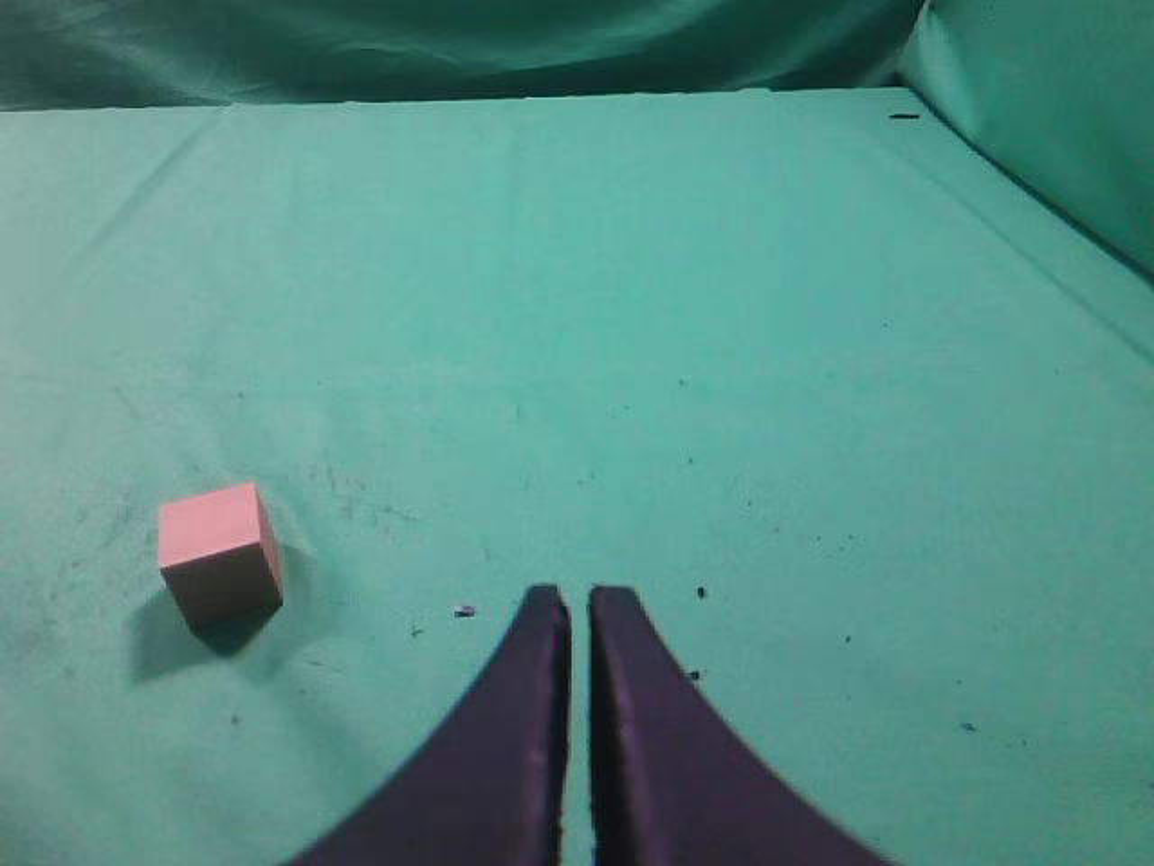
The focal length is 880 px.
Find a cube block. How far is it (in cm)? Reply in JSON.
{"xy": [219, 542], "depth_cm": 27.4}
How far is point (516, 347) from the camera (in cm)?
39.9
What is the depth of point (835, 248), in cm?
45.3
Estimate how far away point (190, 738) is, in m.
0.255
